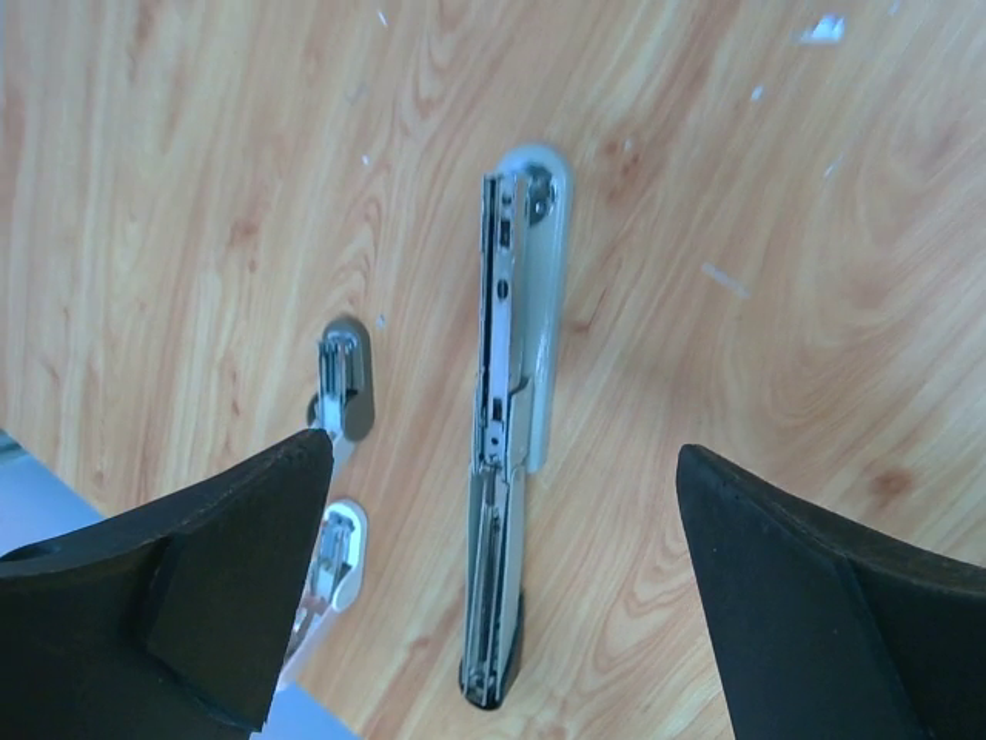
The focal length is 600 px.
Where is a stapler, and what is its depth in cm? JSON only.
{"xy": [509, 432], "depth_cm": 27.5}
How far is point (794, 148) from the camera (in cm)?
22.5
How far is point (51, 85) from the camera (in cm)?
39.1
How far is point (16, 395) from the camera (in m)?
0.50
